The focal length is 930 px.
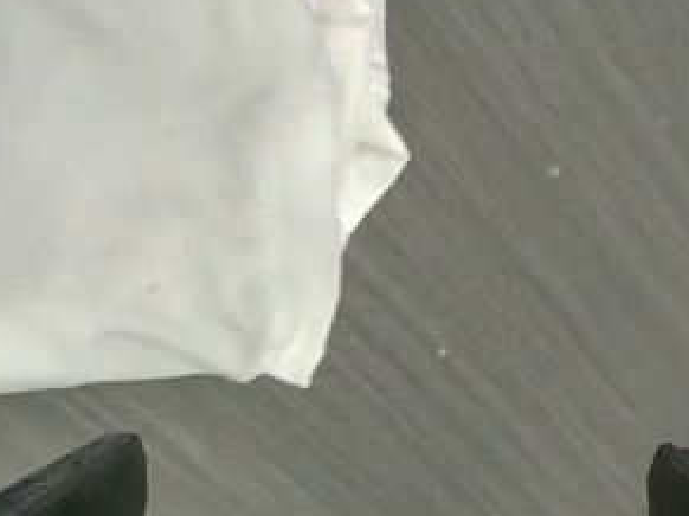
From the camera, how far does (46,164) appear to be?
0.596 feet

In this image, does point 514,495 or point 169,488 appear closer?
point 169,488

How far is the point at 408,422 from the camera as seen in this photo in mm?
292

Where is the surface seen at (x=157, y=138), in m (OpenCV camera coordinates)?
(-0.037, -0.023, 0.190)

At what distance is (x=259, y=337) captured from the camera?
214mm

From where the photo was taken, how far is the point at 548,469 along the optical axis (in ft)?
1.05

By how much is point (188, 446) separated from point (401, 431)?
0.229 ft

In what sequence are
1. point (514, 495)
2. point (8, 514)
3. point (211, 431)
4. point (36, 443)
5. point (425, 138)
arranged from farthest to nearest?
1. point (514, 495)
2. point (425, 138)
3. point (211, 431)
4. point (36, 443)
5. point (8, 514)

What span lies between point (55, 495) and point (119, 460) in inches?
0.88

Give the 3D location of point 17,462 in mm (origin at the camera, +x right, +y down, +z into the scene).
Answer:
(-83, 52, 238)

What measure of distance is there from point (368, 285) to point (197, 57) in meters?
0.11

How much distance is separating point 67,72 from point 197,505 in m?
0.13

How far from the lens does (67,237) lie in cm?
18.6

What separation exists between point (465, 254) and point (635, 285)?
3.04 inches

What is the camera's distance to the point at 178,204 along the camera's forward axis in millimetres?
196

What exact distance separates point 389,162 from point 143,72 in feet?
0.31

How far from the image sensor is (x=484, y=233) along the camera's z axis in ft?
0.98

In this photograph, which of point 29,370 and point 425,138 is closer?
point 29,370

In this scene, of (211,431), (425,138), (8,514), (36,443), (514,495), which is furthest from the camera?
(514,495)

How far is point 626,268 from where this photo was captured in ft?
1.08

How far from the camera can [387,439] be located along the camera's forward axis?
0.29 metres

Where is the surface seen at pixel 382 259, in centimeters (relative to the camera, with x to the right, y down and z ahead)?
(1.2, 0.1, 28.3)
